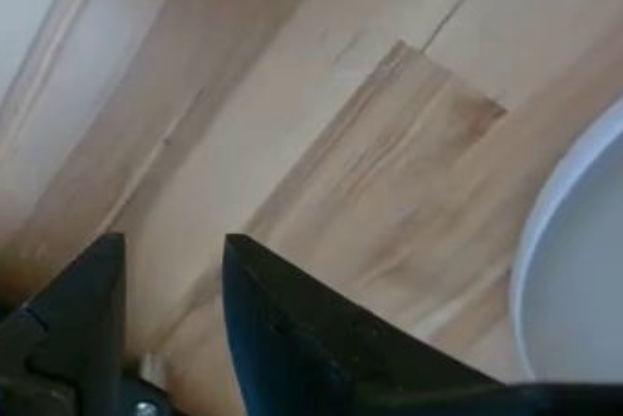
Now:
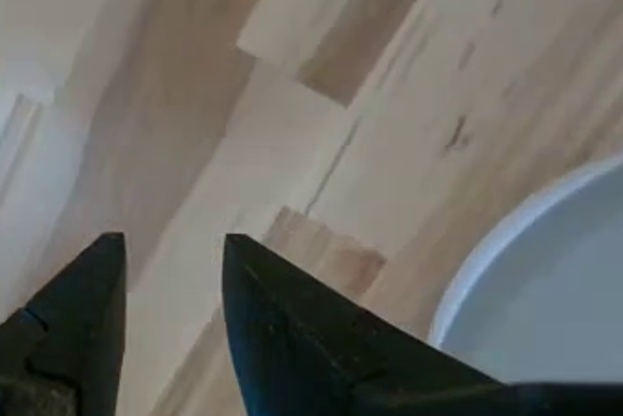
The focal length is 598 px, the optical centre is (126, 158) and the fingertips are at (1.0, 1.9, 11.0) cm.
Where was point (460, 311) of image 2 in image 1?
[584, 178]
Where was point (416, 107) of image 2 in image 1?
out of view
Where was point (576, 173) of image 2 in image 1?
out of view
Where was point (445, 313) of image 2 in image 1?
[562, 179]
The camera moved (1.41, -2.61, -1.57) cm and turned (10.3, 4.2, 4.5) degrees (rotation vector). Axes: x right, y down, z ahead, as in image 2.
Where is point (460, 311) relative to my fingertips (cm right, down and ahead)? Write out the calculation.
Same point in image 1: (584, 178)
Lens distortion: small
With the camera's turn undone = (584, 178) rotated by (-10.3, -4.2, -4.5) degrees = (529, 250)
Disparity in x = 529 − 460 = 69 px
Pixels from centre = 529 − 126 = 403 px
Depth = (focal length × move right − pixels from centre × move ahead) / disparity = (598 × 1.41 − 403 × (-1.57)) / 69 = (843.18 − (-632.71)) / 69 = 1475.89 / 69 = 21.4 cm
Right of the camera = (x − centre x) × depth / focal length = (460 − 126) × 21.4 / 598 = 12.0 cm
Down from the camera = (y − centre y) × depth / focal length = (311 − 158) × 21.4 / 598 = 5.5 cm
Offset = (right, down, depth) − fingertips = (12.0, 5.5, 21.4) − (1.0, 1.9, 11.0) = (11.0, 3.6, 10.4) cm
Between the fingers? no
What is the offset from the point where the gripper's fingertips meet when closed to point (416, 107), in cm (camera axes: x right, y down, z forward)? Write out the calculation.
Same point in image 1: out of view, so can't triangulate
Depth by eye ≈ 19.9 cm
Right of the camera = (x − centre x) × depth / focal length = (416 − 126) × 19.9 / 598 = 9.7 cm
Down from the camera = (y − centre y) × depth / focal length = (107 − 158) × 19.9 / 598 = -1.7 cm
Offset = (right, down, depth) − fingertips = (9.7, -1.7, 19.9) − (1.0, 1.9, 11.0) = (8.7, -3.6, 8.9) cm
Between the fingers? no
